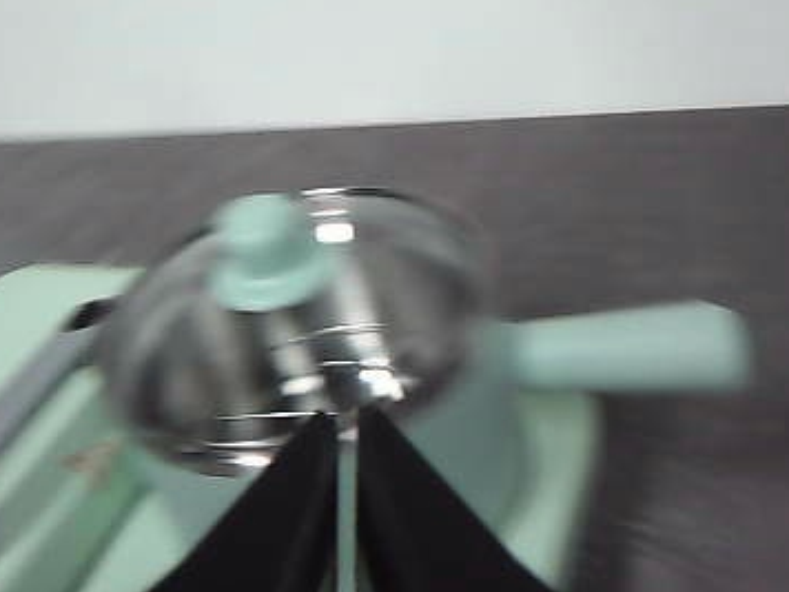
jaw tips to the lid at pixel (291, 318) forward along the gripper's pointing direction	8.9 inches
the lid at pixel (291, 318) left-right relation to gripper	left
